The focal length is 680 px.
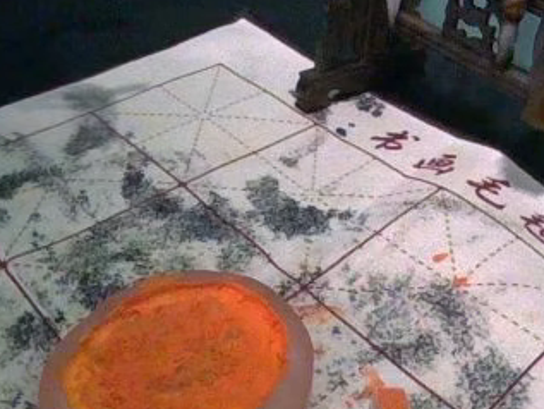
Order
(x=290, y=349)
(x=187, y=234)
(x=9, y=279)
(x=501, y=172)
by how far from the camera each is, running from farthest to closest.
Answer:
(x=501, y=172), (x=187, y=234), (x=9, y=279), (x=290, y=349)

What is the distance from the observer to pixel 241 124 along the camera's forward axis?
420 millimetres

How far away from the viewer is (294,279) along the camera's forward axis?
0.317 m

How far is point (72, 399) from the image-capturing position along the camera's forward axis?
25.2cm

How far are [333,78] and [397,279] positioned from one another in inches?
6.37

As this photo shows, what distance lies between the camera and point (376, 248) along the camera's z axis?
0.327 meters

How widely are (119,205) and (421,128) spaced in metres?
0.184

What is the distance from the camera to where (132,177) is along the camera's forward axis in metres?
0.379

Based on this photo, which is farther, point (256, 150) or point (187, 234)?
point (256, 150)

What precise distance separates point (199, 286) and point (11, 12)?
35.1cm

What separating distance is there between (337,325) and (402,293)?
0.116 ft

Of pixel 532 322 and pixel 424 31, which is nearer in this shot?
pixel 532 322

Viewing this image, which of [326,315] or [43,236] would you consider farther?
[43,236]

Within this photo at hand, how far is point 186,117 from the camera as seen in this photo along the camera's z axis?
426 millimetres

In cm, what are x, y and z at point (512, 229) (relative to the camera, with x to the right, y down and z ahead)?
(12.0, 1.2, 32.9)

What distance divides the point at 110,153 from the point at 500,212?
0.219m

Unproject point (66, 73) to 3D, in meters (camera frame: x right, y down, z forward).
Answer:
(-0.136, -0.087, 0.470)

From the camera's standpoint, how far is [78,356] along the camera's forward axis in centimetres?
26.5

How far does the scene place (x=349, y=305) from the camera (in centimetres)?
30.3

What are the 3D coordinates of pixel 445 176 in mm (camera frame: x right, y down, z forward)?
(95, -15, 365)

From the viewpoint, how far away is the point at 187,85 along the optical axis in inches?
18.01

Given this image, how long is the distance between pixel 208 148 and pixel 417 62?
0.164 meters

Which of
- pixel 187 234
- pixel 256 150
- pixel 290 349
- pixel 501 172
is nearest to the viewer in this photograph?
pixel 290 349
